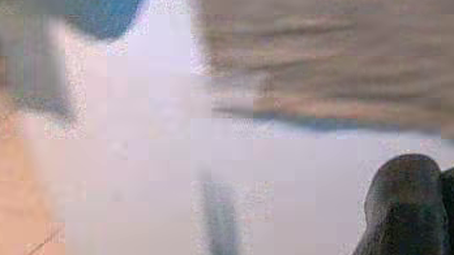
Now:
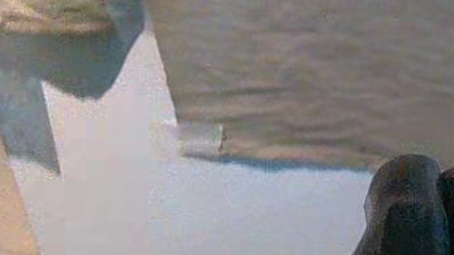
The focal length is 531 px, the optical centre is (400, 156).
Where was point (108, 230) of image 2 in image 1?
[132, 197]
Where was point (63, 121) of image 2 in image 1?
[78, 67]
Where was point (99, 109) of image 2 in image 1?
[119, 53]
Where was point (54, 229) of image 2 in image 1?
[71, 194]
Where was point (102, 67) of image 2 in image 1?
[122, 0]
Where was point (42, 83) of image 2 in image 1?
[52, 20]
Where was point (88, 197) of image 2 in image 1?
[108, 157]
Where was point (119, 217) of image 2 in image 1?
[143, 182]
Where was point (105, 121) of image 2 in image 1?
[126, 68]
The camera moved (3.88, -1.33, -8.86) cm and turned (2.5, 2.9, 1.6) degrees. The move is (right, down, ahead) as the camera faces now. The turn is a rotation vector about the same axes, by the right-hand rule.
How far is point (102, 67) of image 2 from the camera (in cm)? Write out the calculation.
Match in image 1: (122, 0)
Lens distortion: small
With the camera's turn undone = (122, 0) rotated by (-2.5, -2.9, -1.6) degrees = (86, 29)
Disparity in y = 29 − 67 = -38 px
Pixels from centre = 29 − 156 = -127 px
Depth = (focal length × move down − pixels from centre × move ahead) ÷ disparity = (531 × (-1.33) − (-127) × (-8.86)) ÷ (-38) = (-706.23 − 1125.22) ÷ (-38) = -1831.45 ÷ (-38) = 48.2 cm
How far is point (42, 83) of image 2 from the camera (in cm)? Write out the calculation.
Match in image 1: (52, 20)
Lens distortion: small
With the camera's turn undone = (52, 20) rotated by (-2.5, -2.9, -1.6) degrees = (13, 50)
Disparity in y = 50 − 83 = -33 px
Pixels from centre = 50 − 156 = -106 px
Depth = (focal length × move down − pixels from centre × move ahead) ÷ disparity = (531 × (-1.33) − (-106) × (-8.86)) ÷ (-33) = (-706.23 − 939.16) ÷ (-33) = -1645.39 ÷ (-33) = 49.9 cm
